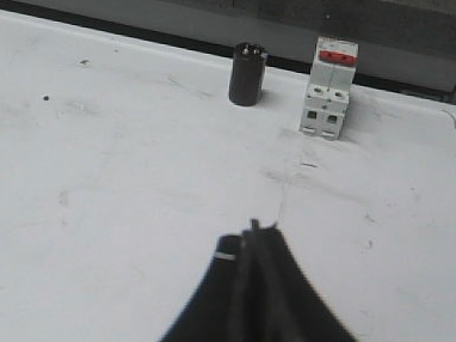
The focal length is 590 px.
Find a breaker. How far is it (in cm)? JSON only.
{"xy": [326, 97], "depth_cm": 48.9}
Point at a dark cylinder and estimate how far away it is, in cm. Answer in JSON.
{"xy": [250, 57], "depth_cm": 51.4}
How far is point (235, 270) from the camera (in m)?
0.095
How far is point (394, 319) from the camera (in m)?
0.379
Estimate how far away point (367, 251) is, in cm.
42.1
